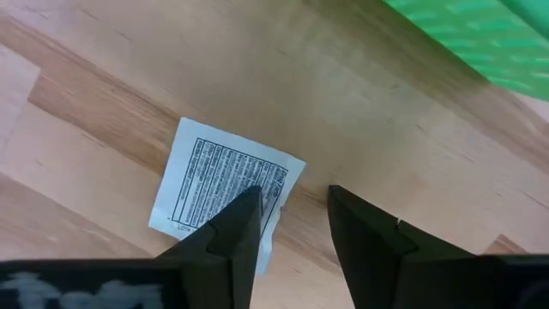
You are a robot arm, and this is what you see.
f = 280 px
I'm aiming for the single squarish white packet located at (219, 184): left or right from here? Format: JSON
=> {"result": "left"}
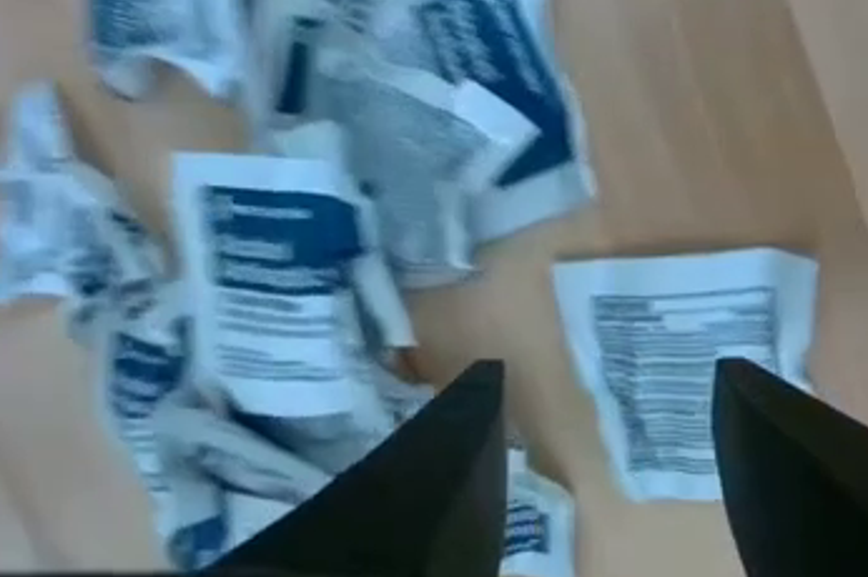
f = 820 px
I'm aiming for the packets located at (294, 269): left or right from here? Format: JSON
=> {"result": "left"}
